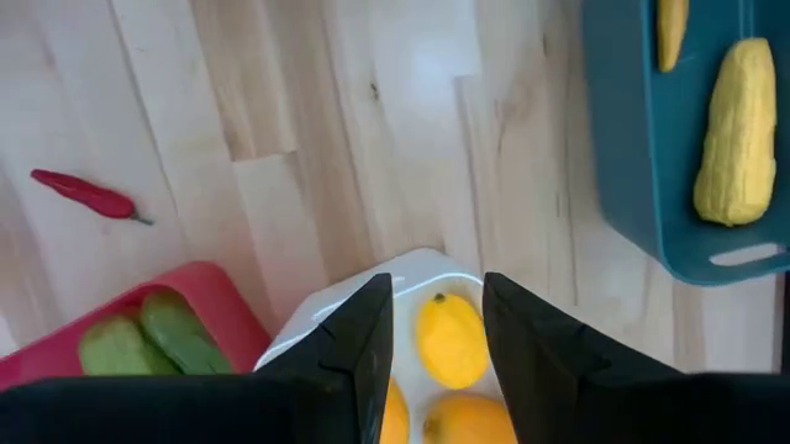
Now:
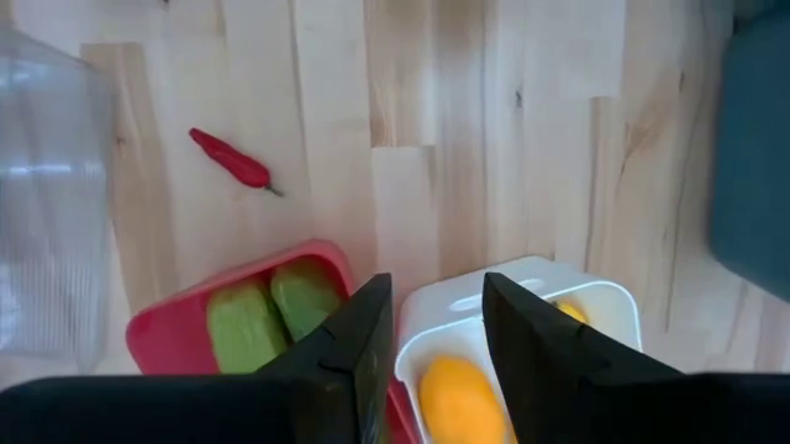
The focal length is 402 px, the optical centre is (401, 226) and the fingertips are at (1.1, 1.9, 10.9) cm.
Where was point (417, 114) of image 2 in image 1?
[272, 121]
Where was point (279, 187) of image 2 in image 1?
[147, 215]
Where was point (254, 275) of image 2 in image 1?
[126, 307]
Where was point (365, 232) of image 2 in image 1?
[245, 248]
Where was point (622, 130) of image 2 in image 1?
[491, 107]
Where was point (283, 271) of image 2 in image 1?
[151, 300]
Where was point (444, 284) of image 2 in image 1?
[334, 288]
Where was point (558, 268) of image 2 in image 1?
[433, 260]
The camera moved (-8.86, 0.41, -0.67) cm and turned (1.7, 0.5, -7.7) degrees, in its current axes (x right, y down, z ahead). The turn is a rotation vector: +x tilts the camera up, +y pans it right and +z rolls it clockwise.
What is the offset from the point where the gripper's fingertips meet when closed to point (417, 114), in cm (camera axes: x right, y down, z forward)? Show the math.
Same point in image 1: (272, 121)
Lens distortion: small
Without the rotation = (272, 121) rotated by (-1.7, -0.5, 7.7) degrees = (284, 117)
Disparity in x = 284 - 417 = -133 px
Pixels from centre = 284 - 401 = -117 px
Depth = (focal length × move right - pixels from centre × move ahead) / disparity = (402 × (-8.86) - (-117) × (-0.67)) / (-133) = (-3561.72 - 78.39) / (-133) = -3640.11 / (-133) = 27.4 cm
Right of the camera = (x - centre x) × depth / focal length = (417 - 401) × 27.4 / 402 = 1.1 cm
Down from the camera = (y - centre y) × depth / focal length = (114 - 226) × 27.4 / 402 = -7.6 cm
Offset = (right, down, depth) - fingertips = (1.1, -7.6, 27.4) - (1.1, 1.9, 10.9) = (0.0, -9.5, 16.5) cm
Between the fingers? no
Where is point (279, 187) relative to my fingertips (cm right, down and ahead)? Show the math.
Same point in image 1: (147, 215)
Lens distortion: small
Without the rotation = (147, 215) rotated by (-1.7, -0.5, 7.7) degrees = (145, 193)
Disparity in x = 145 - 279 = -134 px
Pixels from centre = 145 - 401 = -256 px
Depth = (focal length × move right - pixels from centre × move ahead) / disparity = (402 × (-8.86) - (-256) × (-0.67)) / (-134) = (-3561.72 - 171.52) / (-134) = -3733.24 / (-134) = 27.9 cm
Right of the camera = (x - centre x) × depth / focal length = (279 - 401) × 27.9 / 402 = -8.5 cm
Down from the camera = (y - centre y) × depth / focal length = (187 - 226) × 27.9 / 402 = -2.7 cm
Offset = (right, down, depth) - fingertips = (-8.5, -2.7, 27.9) - (1.1, 1.9, 10.9) = (-9.6, -4.6, 17.0) cm
Between the fingers? no
